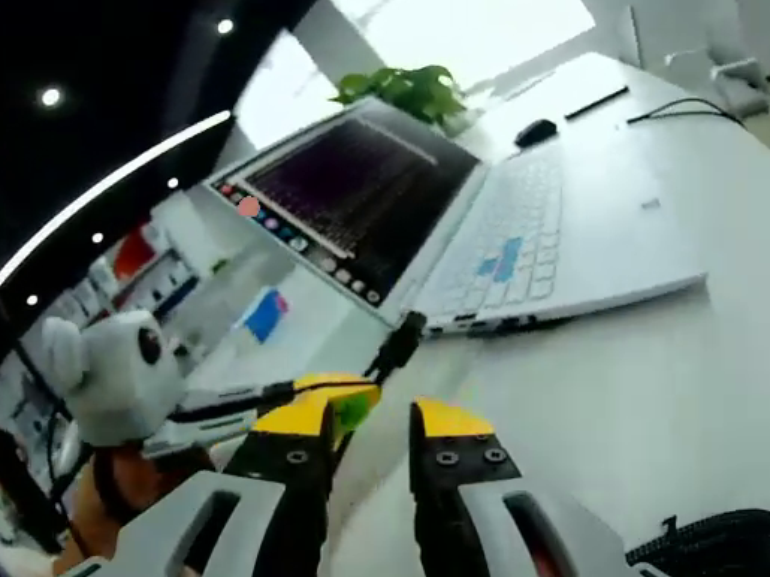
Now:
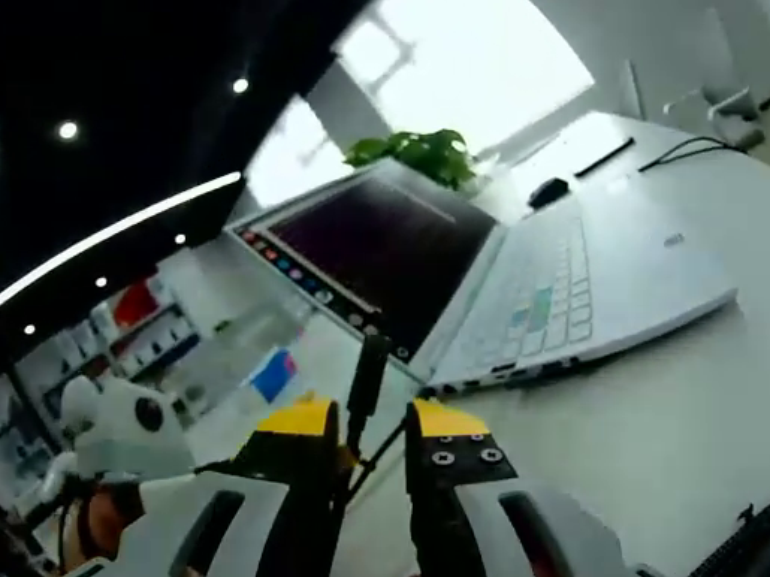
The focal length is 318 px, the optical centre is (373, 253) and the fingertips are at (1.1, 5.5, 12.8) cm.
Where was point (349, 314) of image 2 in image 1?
[322, 260]
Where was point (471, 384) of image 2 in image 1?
[436, 331]
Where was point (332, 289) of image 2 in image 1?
[307, 236]
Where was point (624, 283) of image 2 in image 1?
[593, 243]
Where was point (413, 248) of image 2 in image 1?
[390, 191]
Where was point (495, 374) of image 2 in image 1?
[457, 323]
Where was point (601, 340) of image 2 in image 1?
[560, 301]
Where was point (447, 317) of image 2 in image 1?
[419, 261]
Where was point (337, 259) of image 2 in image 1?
[312, 205]
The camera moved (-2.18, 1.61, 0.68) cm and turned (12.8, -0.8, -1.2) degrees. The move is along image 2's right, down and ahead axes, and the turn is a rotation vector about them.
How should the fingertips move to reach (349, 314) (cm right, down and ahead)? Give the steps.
In image 1: (322, 260)
Lens distortion: small
Corrected for the turn = (322, 260) rotated by (-12.8, 0.8, 1.2) degrees = (324, 331)
Parallax in x = 324 - 349 = -25 px
Pixels from centre = 324 - 373 = -49 px
Depth = (focal length * move right - pixels from centre * move ahead) / parallax = (318 * (-2.18) - (-49) * 0.68) / (-25) = (-693.24 - (-33.32)) / (-25) = -659.92 / (-25) = 26.4 cm
Right of the camera = (x - centre x) * depth / focal length = (349 - 373) * 26.4 / 318 = -2.0 cm
Down from the camera = (y - centre y) * depth / focal length = (314 - 253) * 26.4 / 318 = 5.1 cm
Offset = (right, down, depth) - fingertips = (-2.0, 5.1, 26.4) - (1.1, 5.5, 12.8) = (-3.1, -0.4, 13.6) cm
Is that point where the fingertips would close? no
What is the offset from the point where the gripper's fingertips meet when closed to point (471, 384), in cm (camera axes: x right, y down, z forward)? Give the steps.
In image 1: (436, 331)
Lens distortion: too large to triangulate
Depth by eye ≈ 21.4 cm
Right of the camera ≈ 7.3 cm
Down from the camera ≈ 9.8 cm
Offset = (right, down, depth) - fingertips = (7.3, 9.8, 21.4) - (1.1, 5.5, 12.8) = (6.2, 4.3, 8.6) cm
Is that point where the fingertips would close? no
